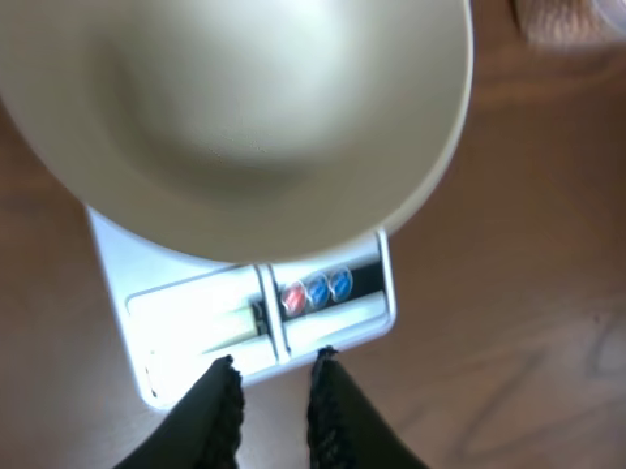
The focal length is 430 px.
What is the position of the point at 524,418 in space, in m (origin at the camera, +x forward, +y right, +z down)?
(0.321, 0.154, 0.135)

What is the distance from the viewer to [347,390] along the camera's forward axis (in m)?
0.078

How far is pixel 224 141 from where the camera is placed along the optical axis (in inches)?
7.90

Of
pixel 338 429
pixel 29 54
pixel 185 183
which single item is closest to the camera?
pixel 338 429

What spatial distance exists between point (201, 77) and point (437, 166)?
11.5 centimetres

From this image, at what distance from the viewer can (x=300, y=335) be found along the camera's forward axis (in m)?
0.236

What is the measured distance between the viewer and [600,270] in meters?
0.351

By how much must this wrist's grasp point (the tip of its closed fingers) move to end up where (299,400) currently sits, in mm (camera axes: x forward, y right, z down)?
(156, 0, 65)

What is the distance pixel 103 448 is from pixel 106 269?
0.097m

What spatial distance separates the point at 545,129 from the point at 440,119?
203 millimetres

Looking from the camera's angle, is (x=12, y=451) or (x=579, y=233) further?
(x=579, y=233)

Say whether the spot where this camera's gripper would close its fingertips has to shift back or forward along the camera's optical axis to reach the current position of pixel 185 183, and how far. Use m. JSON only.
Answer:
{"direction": "forward", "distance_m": 0.079}

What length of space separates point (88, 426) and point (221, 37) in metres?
0.205

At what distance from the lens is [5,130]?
7.53 inches

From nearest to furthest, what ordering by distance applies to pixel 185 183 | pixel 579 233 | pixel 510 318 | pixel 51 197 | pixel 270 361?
pixel 185 183 → pixel 51 197 → pixel 270 361 → pixel 510 318 → pixel 579 233

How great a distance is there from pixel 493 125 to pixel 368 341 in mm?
175

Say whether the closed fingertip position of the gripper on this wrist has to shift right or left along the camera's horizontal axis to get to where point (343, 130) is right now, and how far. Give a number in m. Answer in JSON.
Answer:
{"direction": "right", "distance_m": 0.023}

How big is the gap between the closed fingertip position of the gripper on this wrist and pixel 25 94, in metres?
0.102

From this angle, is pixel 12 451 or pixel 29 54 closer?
pixel 29 54

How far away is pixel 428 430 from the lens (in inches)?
11.32

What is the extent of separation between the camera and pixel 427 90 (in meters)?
0.180

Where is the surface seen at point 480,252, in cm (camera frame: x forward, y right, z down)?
(30.4, 11.6, 1.2)

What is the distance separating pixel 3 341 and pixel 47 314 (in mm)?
23

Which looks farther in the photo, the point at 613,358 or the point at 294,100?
the point at 613,358

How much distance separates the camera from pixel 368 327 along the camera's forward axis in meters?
0.254

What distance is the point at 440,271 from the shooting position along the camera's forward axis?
29.1 cm

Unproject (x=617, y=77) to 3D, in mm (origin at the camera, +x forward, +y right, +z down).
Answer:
(358, 243, -126)
